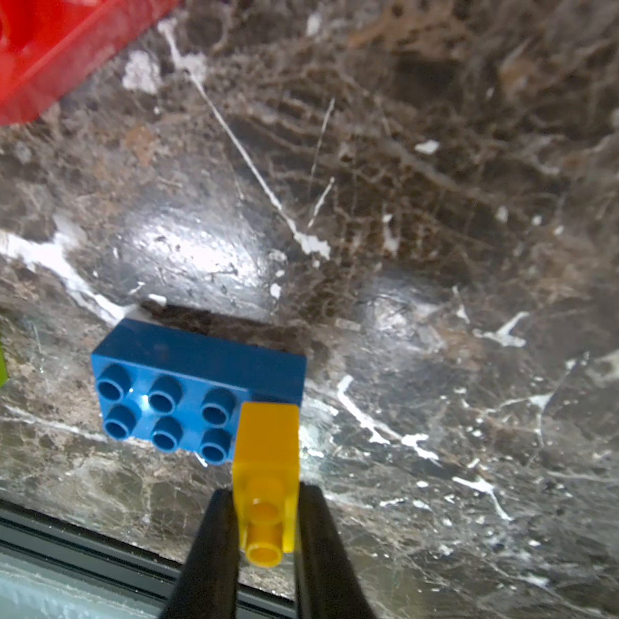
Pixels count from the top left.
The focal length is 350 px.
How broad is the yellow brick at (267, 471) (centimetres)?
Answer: About 1.6cm, judging by the image.
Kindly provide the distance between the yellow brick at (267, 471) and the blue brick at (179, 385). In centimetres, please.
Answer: About 3.7cm, straight-line.
